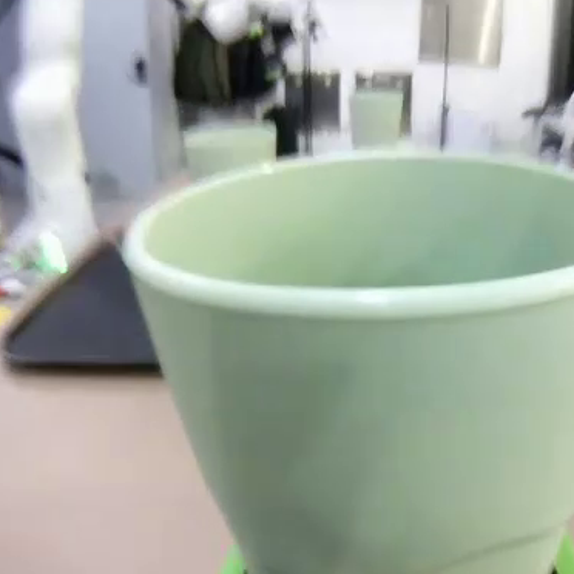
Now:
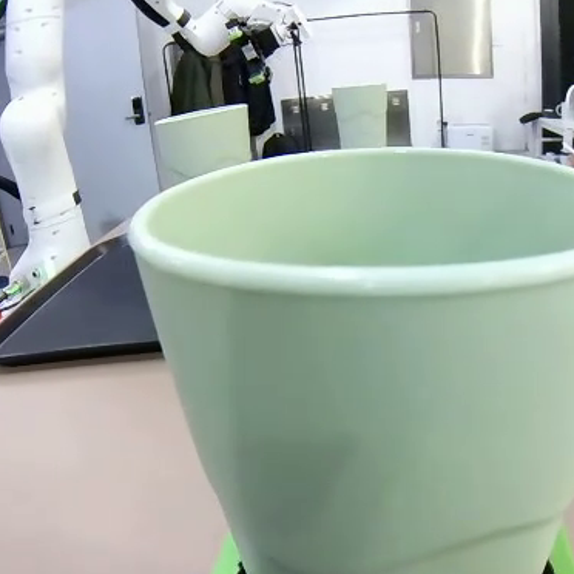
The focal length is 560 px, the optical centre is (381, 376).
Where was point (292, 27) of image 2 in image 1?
[311, 24]
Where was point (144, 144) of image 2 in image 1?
[144, 104]
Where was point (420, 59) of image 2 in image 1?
[428, 44]
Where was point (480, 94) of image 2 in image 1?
[485, 83]
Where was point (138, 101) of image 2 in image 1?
[141, 63]
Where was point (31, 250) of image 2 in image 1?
[33, 223]
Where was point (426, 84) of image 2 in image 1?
[432, 68]
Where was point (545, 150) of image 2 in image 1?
[544, 146]
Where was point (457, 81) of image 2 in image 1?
[463, 68]
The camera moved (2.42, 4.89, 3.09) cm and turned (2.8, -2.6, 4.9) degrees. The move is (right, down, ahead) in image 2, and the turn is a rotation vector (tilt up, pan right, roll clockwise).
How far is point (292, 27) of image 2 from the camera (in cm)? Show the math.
Match in image 1: (311, 24)
Lens distortion: too large to triangulate
Depth: about 95.5 cm
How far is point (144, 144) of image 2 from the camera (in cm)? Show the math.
Match in image 1: (144, 104)
Lens distortion: too large to triangulate
Depth: about 365.6 cm
